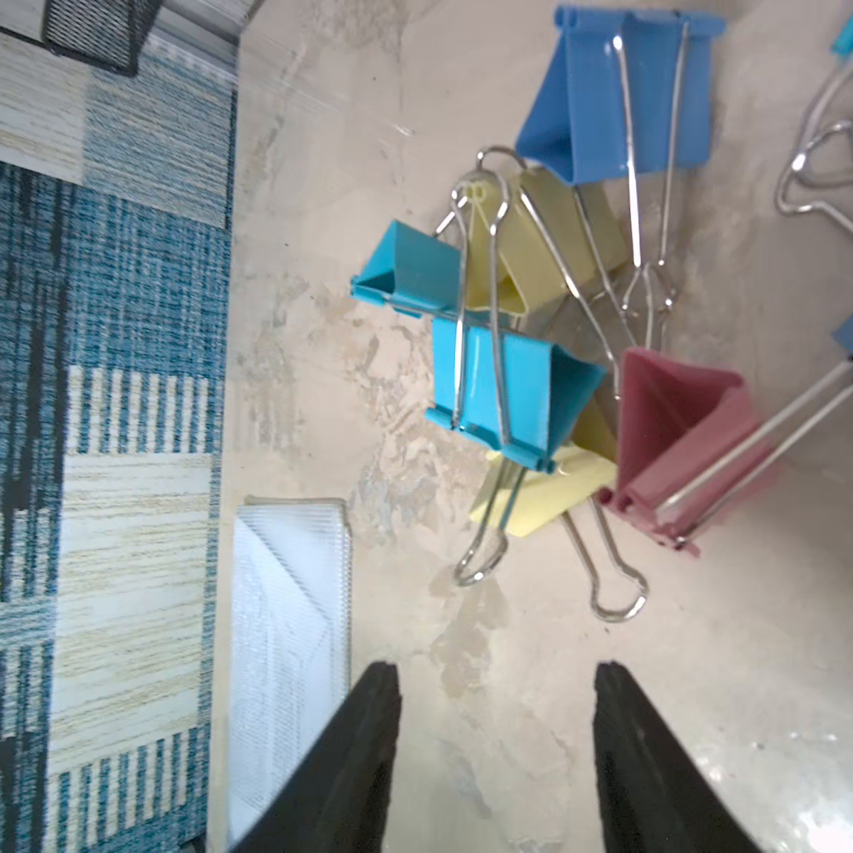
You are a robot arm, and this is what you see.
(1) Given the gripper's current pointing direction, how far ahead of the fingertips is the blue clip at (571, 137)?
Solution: around 0.065 metres
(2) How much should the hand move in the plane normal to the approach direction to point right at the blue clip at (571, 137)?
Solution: right: 0.017 metres, then up: 0.093 metres
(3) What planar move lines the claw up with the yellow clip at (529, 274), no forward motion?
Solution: right: 0.008 metres, then up: 0.064 metres
